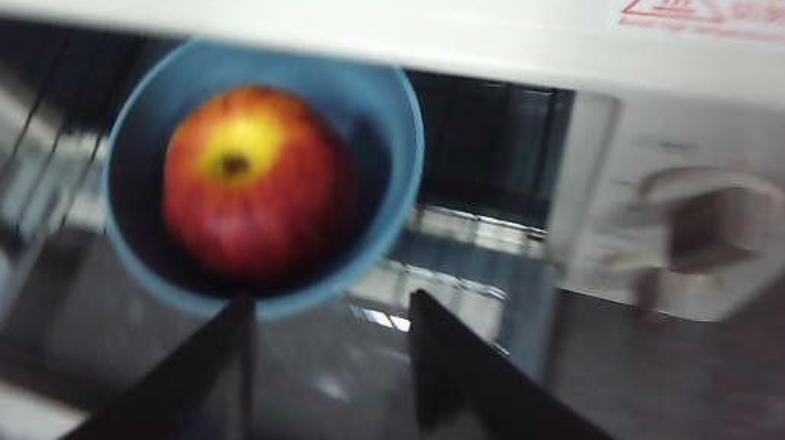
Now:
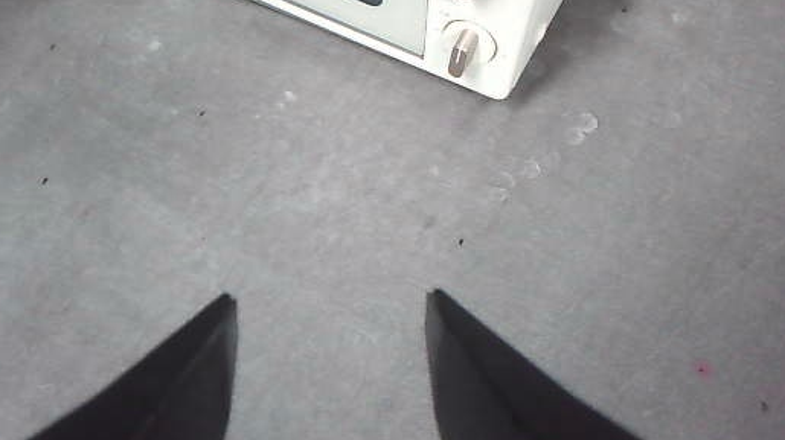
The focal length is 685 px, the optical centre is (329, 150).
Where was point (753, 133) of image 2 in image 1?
out of view
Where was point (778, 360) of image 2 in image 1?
out of view
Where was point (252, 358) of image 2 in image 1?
out of view
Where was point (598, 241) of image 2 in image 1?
out of view
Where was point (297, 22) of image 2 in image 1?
hidden
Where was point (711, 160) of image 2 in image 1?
out of view
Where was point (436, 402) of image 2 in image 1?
on the gripper
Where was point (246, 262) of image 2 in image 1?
out of view
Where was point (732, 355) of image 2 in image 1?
out of view
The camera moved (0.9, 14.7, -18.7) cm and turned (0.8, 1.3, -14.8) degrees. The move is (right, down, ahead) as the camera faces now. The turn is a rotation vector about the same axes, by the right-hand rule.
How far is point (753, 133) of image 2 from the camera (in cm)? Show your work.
In image 1: out of view, so can't triangulate
Depth by eye ≈ 48.5 cm
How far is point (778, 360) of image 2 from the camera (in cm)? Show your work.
In image 1: out of view, so can't triangulate
Depth by eye ≈ 41.1 cm
